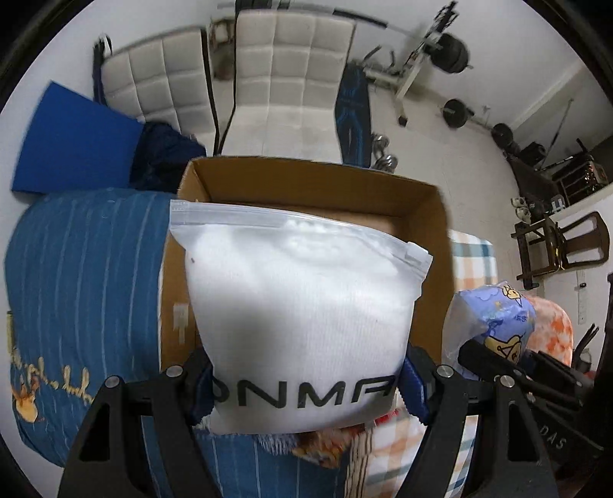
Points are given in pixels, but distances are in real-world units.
Report the point-to-point distance between the spot at (145, 171) and the spot at (474, 132). Use a full sentence.
Answer:
The spot at (145, 171) and the spot at (474, 132) are 104.0 inches apart.
Estimate depth: the spot at (422, 230). Use a full sentence.
Answer:
The camera sees the spot at (422, 230) at a depth of 12.5 inches.
Estimate depth: the spot at (269, 281). Use a full sentence.
Answer:
From the look of it, the spot at (269, 281) is 2.9 inches from the camera.
How far is the spot at (502, 240) from where the picture was taken? Use a full sentence.
Answer:
In camera coordinates, the spot at (502, 240) has a depth of 53.8 inches.
Relative to the spot at (145, 171), how far back does the spot at (299, 148) sit? Use a full sentence.
Answer:
The difference in camera distance, the spot at (299, 148) minus the spot at (145, 171), is 6.8 inches.
How much is the distance from the spot at (299, 148) to the spot at (502, 240)? Use a full sentence.
Answer:
distance from the spot at (299, 148) to the spot at (502, 240) is roughly 66.2 inches
